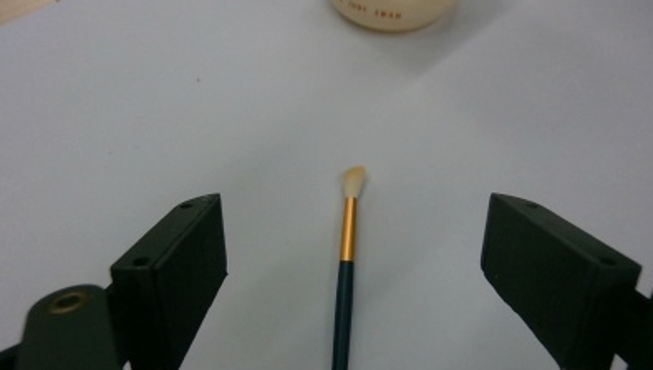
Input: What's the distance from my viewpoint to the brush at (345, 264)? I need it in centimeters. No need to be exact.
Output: Approx. 18cm
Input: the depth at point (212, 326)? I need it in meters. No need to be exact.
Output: Approx. 0.17m
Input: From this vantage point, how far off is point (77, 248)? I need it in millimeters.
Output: Approx. 196mm
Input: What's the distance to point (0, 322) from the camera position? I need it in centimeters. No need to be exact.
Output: Approx. 18cm
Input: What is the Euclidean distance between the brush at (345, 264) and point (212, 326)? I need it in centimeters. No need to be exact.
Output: Approx. 7cm
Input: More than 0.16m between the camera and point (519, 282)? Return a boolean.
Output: False
